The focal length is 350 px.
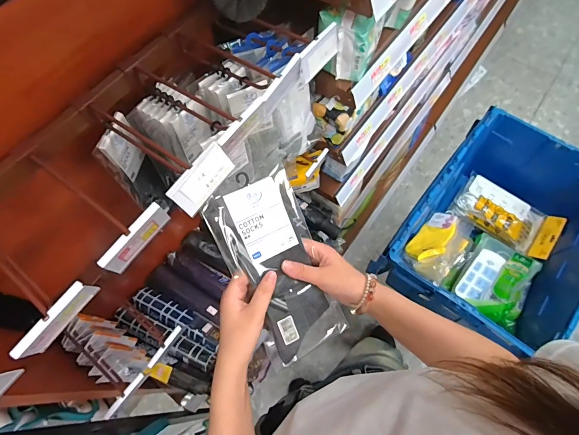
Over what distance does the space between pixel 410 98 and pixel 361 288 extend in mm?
787

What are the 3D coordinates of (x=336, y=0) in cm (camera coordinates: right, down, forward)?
(6.4, -29.3, 46.9)

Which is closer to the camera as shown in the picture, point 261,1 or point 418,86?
point 261,1

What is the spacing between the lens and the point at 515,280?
925 mm

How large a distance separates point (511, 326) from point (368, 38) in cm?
79.5

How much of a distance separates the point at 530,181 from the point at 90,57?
119.1 centimetres

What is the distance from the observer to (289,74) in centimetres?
44.4

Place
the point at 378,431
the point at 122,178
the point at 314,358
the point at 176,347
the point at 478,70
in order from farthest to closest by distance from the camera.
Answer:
the point at 478,70, the point at 314,358, the point at 176,347, the point at 122,178, the point at 378,431

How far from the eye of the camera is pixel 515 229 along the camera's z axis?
105.4 cm

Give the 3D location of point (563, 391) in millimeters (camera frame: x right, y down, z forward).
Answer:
(184, 117, 233)

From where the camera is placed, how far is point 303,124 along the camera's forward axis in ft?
2.151

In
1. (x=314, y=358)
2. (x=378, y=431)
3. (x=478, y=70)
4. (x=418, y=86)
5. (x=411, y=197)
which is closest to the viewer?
(x=378, y=431)

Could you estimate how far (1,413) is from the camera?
49.6 cm

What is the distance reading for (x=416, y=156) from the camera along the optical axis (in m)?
1.763

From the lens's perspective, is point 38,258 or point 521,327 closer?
point 38,258

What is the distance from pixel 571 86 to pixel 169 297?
2274 millimetres

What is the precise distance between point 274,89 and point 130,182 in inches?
11.27

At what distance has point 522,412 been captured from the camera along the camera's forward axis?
236mm

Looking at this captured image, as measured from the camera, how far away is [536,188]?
107.4 centimetres

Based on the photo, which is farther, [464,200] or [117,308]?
[464,200]

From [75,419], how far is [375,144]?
917 millimetres

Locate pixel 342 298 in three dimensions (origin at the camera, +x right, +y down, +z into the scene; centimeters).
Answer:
(6.8, 10.4, 44.8)

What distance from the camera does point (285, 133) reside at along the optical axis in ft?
2.067
